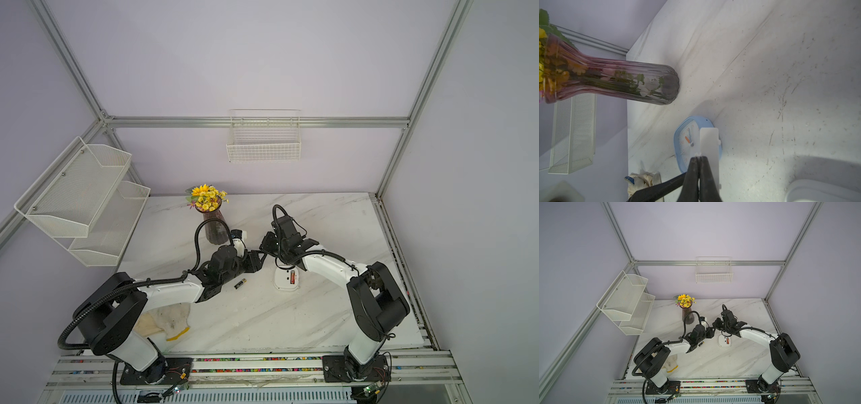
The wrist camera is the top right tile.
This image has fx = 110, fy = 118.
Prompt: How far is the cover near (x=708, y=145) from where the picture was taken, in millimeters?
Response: About 100 mm

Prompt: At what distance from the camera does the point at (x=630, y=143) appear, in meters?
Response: About 0.521 m

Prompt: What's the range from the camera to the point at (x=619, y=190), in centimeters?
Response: About 53.8 cm

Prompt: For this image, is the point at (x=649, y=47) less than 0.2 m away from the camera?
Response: No

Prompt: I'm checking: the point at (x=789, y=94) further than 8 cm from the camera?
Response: Yes

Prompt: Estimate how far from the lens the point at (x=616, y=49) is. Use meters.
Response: About 0.586 m

